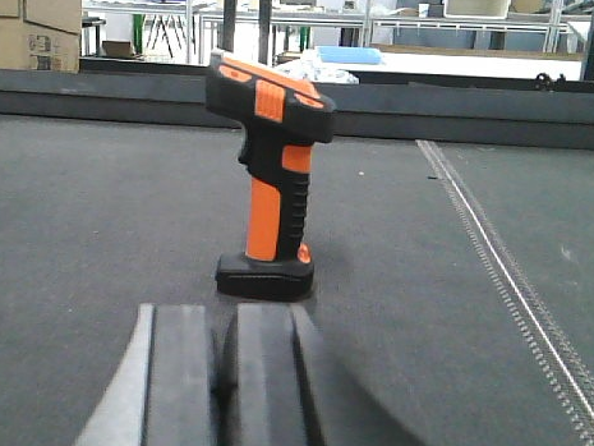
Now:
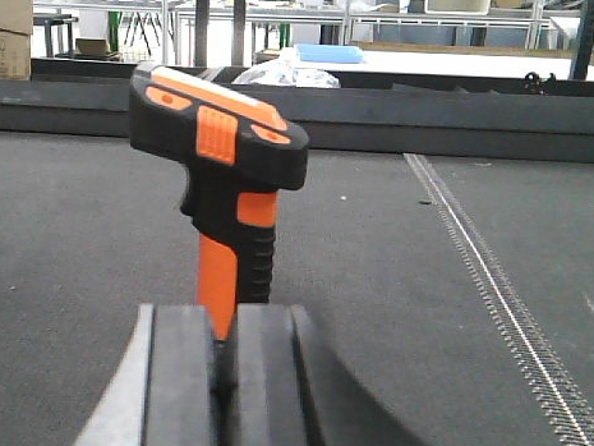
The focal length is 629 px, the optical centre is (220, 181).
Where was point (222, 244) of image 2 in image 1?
[270, 185]
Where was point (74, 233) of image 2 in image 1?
[137, 195]
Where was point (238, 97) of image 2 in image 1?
[284, 74]
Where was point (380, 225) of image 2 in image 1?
[393, 194]
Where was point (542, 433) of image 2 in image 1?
[511, 330]
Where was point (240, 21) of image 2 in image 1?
[265, 23]
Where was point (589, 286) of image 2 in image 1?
[565, 239]
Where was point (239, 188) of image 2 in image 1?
[284, 142]
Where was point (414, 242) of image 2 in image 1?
[421, 206]
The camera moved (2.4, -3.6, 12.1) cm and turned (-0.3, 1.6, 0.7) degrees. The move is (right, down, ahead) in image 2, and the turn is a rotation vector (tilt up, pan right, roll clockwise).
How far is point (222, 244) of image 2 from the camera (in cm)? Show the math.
Match in image 1: (270, 185)
Lens distortion: small
Corrected for the turn = (270, 185) rotated by (0.3, -1.6, -0.7) degrees = (252, 181)
Parallax in y = 181 - 244 = -63 px
Pixels from centre = 181 - 181 = 0 px
Depth = (focal length * move down - pixels from centre * move ahead) / parallax = (629 * (-3.6) - 0 * 12.1) / (-63) = (-2264.4 - 0) / (-63) = -2264.4 / (-63) = 35.9 cm
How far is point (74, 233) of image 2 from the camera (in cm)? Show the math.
Match in image 1: (137, 195)
Lens distortion: small
Corrected for the turn = (137, 195) rotated by (0.3, -1.6, -0.7) degrees = (119, 193)
Parallax in x = 119 - 74 = 45 px
Pixels from centre = 119 - 220 = -101 px
Depth = (focal length * move right - pixels from centre * move ahead) / parallax = (629 * 2.4 - (-101) * 12.1) / 45 = (1509.6 - (-1222.1)) / 45 = 2731.7 / 45 = 60.7 cm
